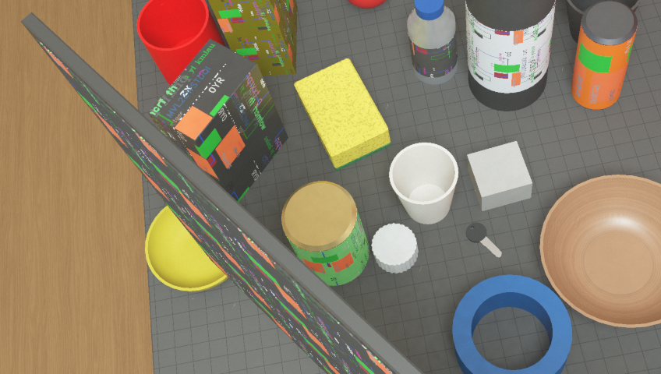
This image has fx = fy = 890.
Judging by depth only, is the can @ (602,54) nearer to the viewer than the spot at (167,80)? Yes or no?
Yes.
Judging by depth only, is the spot at (201,234) nearer to the viewer than the spot at (616,271)? Yes or no?
Yes.
Judging by depth only, is the spot at (336,285) nearer to the viewer than the spot at (58,266)? Yes or no?
Yes.
distance from camera to the bottle @ (433,41)? No need to be exact.
0.95 m.
how far is the spot at (201,234) from the bottle @ (433,41) in real life
No need to be exact.
0.41 m.
Please report the distance between the lens and the sponge @ (343,114). No need to be exact.
0.99 m.
